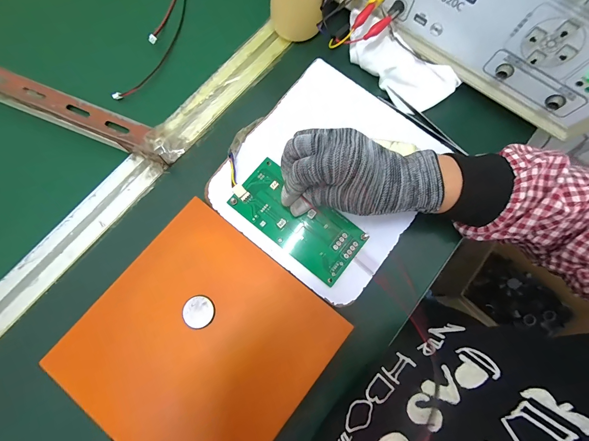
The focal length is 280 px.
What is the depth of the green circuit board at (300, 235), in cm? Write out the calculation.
Edge pixels: (228, 159), (352, 259)
True size ≈ 16.1 cm
Apparent size = √((352 - 228)² + (259 - 159)²) = 159 px
Depth = focal length × true size / apparent size = 280 × 16.1 / 159 = 28.4 cm
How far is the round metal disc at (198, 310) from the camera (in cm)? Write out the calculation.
Edge pixels: (198, 295), (198, 329)
True size ≈ 3.2 cm
Apparent size = 329 - 295 = 34 px
Depth = focal length × true size / apparent size = 280 × 3.2 / 34 = 26.4 cm
